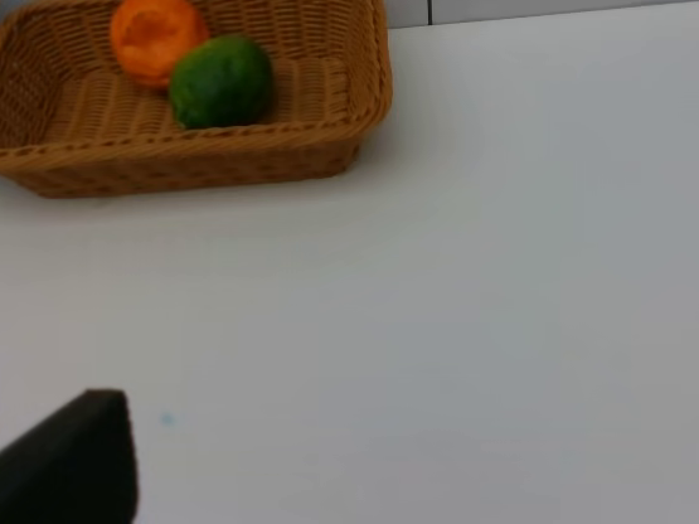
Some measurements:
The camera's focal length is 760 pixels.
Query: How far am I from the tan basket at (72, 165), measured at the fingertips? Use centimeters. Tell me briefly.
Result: roughly 42.5cm
